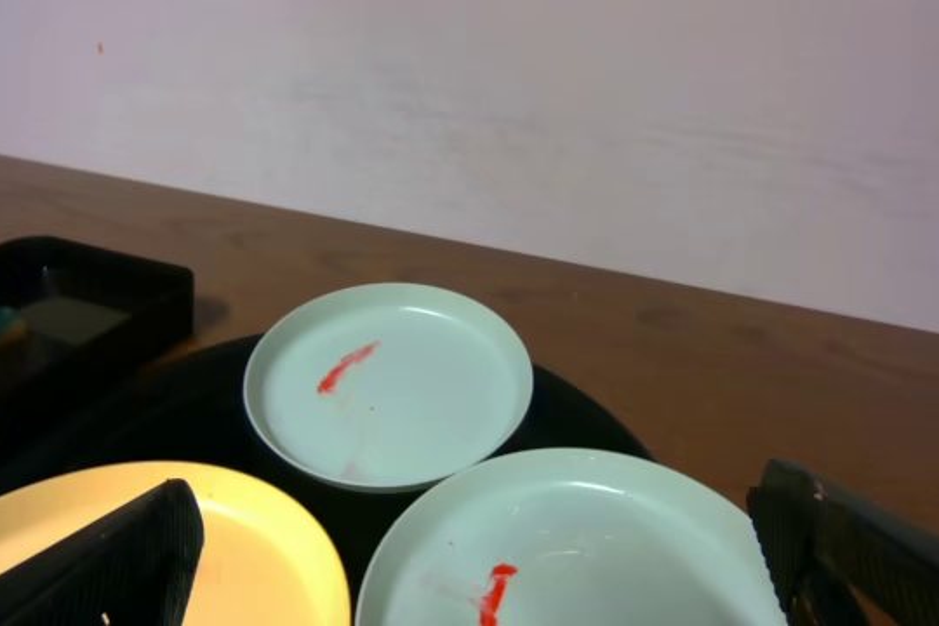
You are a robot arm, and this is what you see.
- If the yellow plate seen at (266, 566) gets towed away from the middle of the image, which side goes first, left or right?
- left
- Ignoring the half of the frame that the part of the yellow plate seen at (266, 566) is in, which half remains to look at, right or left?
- right
